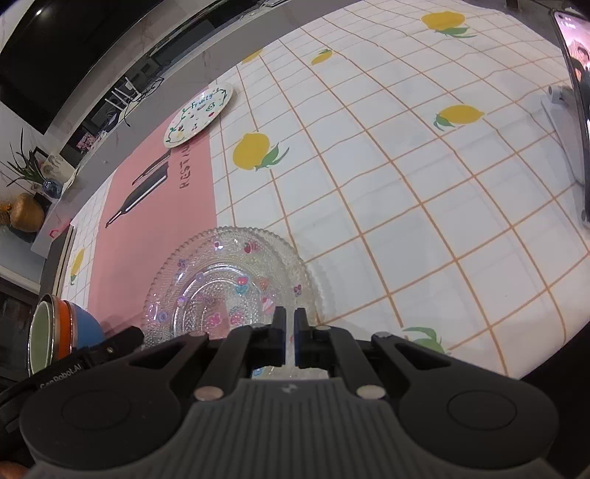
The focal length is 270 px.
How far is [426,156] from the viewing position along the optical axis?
0.625ft

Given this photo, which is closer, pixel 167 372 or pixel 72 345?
pixel 167 372

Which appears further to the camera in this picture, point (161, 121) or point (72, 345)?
point (161, 121)

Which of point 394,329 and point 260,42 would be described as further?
point 260,42

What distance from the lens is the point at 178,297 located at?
20.1 cm

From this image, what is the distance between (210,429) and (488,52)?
1.300 ft

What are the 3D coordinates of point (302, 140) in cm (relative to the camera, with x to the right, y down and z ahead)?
(1.1, -10.7, 26.1)

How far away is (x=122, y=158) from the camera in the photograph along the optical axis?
1.402 metres

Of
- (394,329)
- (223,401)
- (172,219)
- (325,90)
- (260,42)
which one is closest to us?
(223,401)

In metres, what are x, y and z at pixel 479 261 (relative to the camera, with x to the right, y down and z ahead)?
(0.118, 0.009, 0.144)

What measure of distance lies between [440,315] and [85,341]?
32.0 centimetres

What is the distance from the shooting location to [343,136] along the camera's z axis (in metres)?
0.239

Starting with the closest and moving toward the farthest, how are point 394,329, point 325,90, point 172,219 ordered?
point 394,329 → point 325,90 → point 172,219

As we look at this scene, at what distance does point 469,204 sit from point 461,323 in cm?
8.2

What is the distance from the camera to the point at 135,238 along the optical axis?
1.116ft

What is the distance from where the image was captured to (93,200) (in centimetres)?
54.2

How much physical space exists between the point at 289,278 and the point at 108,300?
295 millimetres

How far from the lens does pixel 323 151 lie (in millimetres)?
241

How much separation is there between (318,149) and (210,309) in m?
0.169

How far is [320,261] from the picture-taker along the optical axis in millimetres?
197

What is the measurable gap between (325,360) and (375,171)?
0.163 m

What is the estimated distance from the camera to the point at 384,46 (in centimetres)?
27.7

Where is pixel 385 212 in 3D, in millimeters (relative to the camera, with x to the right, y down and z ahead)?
(68, -26, 189)
